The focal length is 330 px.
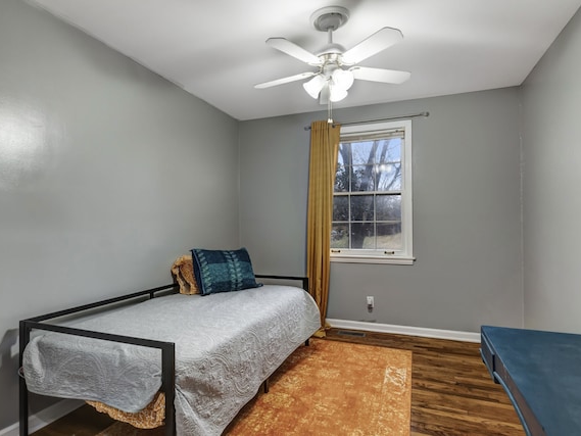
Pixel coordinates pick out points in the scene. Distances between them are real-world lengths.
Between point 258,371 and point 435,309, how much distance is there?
2147 mm

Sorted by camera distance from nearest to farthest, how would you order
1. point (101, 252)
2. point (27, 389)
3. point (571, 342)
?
1. point (571, 342)
2. point (27, 389)
3. point (101, 252)

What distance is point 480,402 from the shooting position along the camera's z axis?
7.08 ft

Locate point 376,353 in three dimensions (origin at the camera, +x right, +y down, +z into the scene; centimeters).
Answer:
(75, 119, 293)

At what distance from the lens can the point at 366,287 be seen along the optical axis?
142 inches

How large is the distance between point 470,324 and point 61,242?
352cm

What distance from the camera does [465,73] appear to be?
2888mm

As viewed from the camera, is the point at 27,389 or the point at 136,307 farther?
the point at 136,307

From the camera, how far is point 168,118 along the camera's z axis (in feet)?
9.60

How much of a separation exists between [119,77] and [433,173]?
2.96 metres

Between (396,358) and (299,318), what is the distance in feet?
2.94

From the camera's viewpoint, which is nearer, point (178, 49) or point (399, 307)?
point (178, 49)

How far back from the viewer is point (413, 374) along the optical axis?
255 centimetres

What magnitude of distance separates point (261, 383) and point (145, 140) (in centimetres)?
203

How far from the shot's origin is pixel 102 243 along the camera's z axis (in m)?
2.26

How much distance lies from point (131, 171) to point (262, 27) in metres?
1.41

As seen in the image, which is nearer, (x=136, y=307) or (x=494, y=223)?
(x=136, y=307)

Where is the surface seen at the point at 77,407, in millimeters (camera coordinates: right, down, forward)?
(-1347, 1197, 2046)

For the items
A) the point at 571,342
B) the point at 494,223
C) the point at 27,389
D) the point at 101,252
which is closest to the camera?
the point at 571,342

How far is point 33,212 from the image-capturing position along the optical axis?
184 cm

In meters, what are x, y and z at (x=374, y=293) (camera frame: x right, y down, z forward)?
(0.89, 0.81, 3.58)

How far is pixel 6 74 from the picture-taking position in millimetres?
1725

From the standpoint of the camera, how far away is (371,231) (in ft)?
12.0
